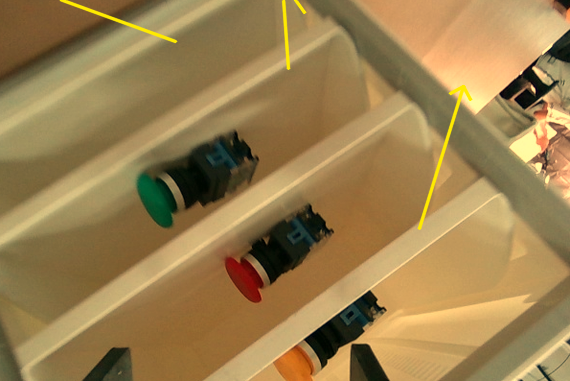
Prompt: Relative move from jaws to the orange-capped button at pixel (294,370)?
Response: right 2.8 cm / down 4.3 cm / forward 6.7 cm

